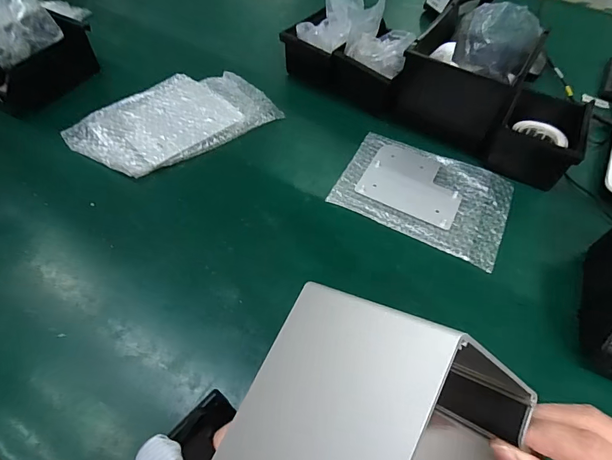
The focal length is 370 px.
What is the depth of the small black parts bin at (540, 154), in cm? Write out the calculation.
Edge pixels: (557, 97), (525, 184)
Actual size ~ 12.9 cm
Apparent size = sqrt((557 - 525)**2 + (184 - 97)**2) = 93 px
Distance from the camera = focal length * actual size / apparent size = 370 * 12.9 / 93 = 51.3 cm
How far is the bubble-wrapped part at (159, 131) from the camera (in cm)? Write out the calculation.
Edge pixels: (61, 135), (283, 113)
Actual size ~ 34.9 cm
Apparent size = sqrt((283 - 61)**2 + (135 - 113)**2) = 223 px
Distance from the camera = focal length * actual size / apparent size = 370 * 34.9 / 223 = 57.9 cm
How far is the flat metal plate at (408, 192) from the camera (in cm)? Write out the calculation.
Edge pixels: (368, 165), (460, 204)
Actual size ~ 13.9 cm
Apparent size = sqrt((460 - 368)**2 + (204 - 165)**2) = 100 px
Distance from the camera = focal length * actual size / apparent size = 370 * 13.9 / 100 = 51.4 cm
